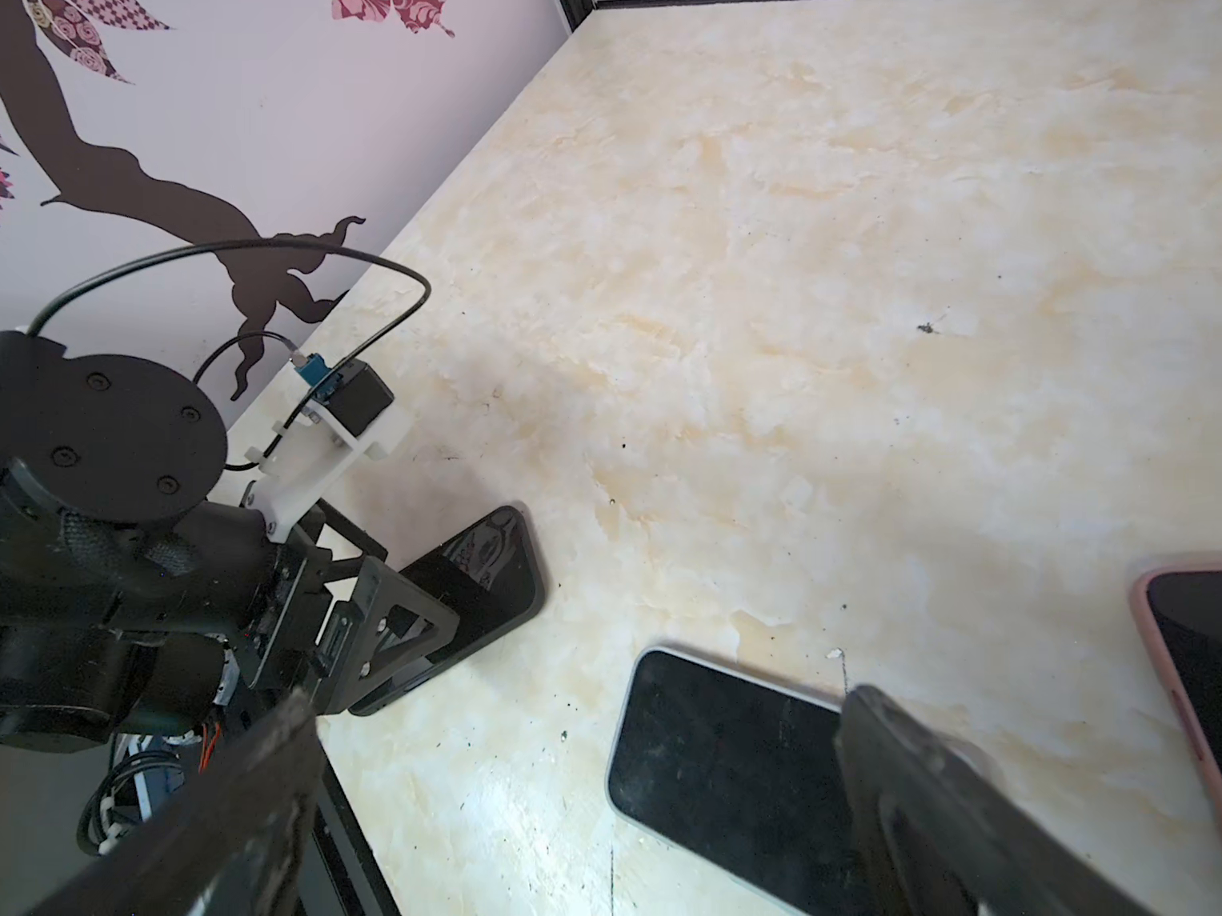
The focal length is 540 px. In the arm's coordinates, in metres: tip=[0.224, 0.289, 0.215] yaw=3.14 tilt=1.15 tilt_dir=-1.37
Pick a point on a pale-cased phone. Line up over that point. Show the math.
Pale-cased phone: at (721, 754)
Where the gripper would land: (754, 785)
Offset right in the picture ≈ -0.012 m
Offset up in the picture ≈ 0.012 m
Picture right, in the arm's axes = (cos(yaw), sin(yaw)) = (cos(3.14), sin(3.14)) = (-1.000, 0.002)
Picture up, in the arm's axes = (-sin(yaw), cos(yaw)) = (-0.002, -1.000)
Move = offset right × picture right + offset up × picture up = -0.012 × (-1.000, 0.002) + 0.012 × (-0.002, -1.000) = (0.012, -0.012) m
Goal = tip + move = (0.224, 0.289) + (0.012, -0.012) = (0.236, 0.277) m
Distance to move = √(0.012² + (-0.012)²) = 0.017 m
Lined up already (within 0.02 m)? 0.017 < 0.02, so yes
